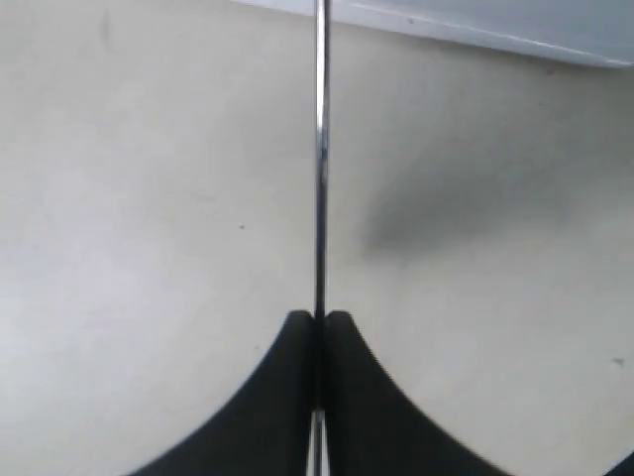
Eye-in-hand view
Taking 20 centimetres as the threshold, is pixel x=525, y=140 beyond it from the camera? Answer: nope
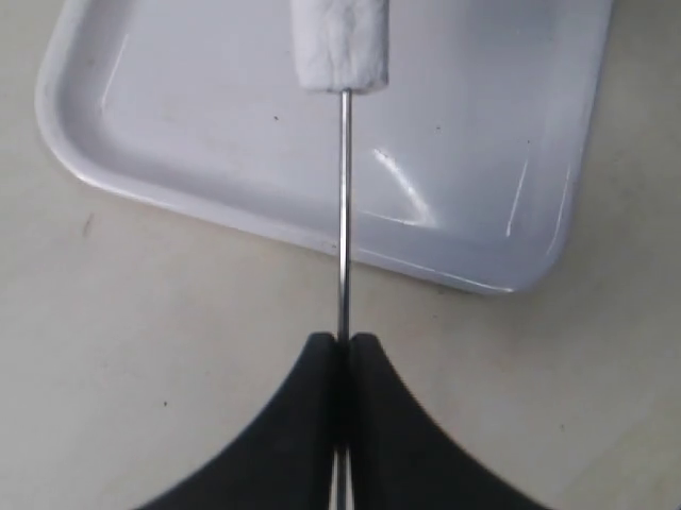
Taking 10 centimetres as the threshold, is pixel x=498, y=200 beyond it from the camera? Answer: yep
